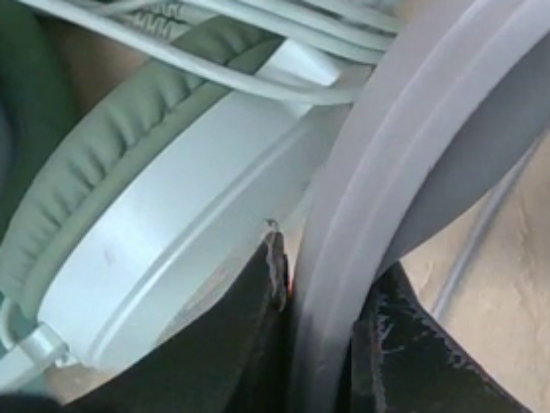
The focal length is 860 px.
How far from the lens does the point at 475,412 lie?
0.262 feet

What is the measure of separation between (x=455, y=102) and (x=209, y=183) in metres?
0.10

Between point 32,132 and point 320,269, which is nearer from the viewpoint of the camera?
point 320,269

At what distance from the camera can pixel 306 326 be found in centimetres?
10.9

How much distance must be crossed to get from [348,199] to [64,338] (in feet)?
0.42

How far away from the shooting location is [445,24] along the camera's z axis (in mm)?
103

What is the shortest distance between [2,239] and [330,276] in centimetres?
14.9

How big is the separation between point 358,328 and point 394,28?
0.12 meters

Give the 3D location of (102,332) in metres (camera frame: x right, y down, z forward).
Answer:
(-0.039, 0.028, 0.207)

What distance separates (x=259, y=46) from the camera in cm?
20.7

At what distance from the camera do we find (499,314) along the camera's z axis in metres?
0.29

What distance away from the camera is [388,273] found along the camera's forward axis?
0.407 ft

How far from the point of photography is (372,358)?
3.78 inches

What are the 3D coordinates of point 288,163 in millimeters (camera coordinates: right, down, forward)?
(4, -10, 203)

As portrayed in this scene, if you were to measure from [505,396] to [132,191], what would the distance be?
0.402ft

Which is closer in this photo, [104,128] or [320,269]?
[320,269]

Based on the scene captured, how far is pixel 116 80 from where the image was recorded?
28.7cm

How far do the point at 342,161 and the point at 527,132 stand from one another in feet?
0.09

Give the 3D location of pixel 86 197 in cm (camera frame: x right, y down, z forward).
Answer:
(-4.1, -0.3, 19.6)

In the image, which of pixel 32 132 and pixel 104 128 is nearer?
pixel 104 128

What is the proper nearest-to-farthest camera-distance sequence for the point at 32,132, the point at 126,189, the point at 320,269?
the point at 320,269 < the point at 126,189 < the point at 32,132

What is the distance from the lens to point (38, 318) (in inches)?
8.56

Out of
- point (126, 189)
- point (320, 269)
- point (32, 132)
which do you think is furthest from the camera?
point (32, 132)
